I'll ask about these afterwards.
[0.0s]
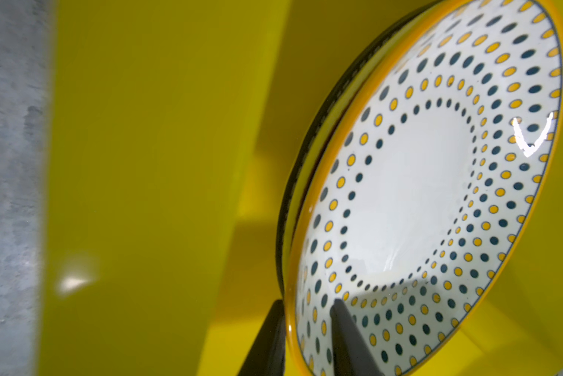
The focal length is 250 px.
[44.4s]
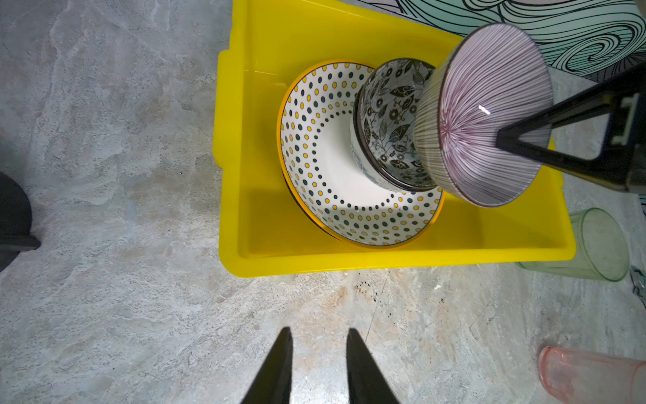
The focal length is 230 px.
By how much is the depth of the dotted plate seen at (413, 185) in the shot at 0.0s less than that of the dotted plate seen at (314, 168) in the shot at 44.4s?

9.7 cm

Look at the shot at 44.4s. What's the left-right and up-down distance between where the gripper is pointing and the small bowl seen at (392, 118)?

8.7 cm right / 5.7 cm up

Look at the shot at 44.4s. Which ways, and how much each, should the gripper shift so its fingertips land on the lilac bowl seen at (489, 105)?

14.7 cm right / 7.5 cm up / 14.3 cm forward

